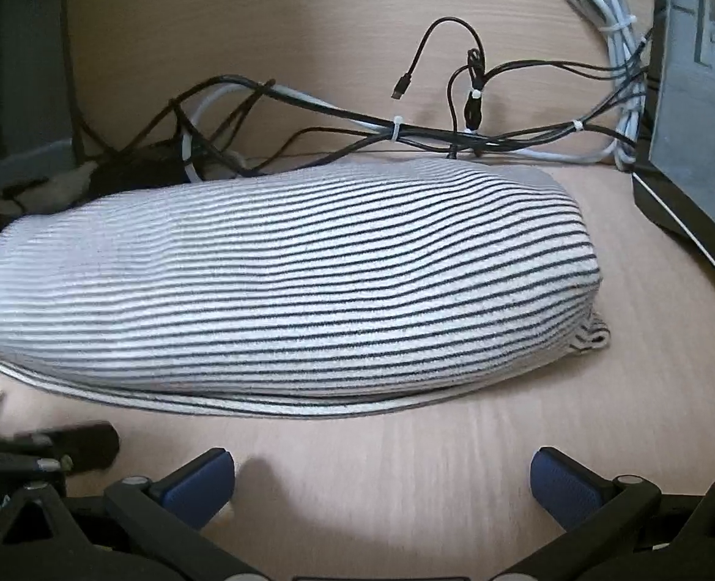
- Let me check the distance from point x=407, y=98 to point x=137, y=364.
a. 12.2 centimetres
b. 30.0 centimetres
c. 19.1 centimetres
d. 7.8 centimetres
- b
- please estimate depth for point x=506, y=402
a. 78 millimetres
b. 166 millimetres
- b
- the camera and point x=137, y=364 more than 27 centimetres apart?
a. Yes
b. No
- b
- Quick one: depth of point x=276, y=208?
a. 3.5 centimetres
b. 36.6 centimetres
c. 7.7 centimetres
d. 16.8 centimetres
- d
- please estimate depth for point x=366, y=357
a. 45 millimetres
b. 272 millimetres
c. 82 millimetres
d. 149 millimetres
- d
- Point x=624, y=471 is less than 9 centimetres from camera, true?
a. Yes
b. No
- b
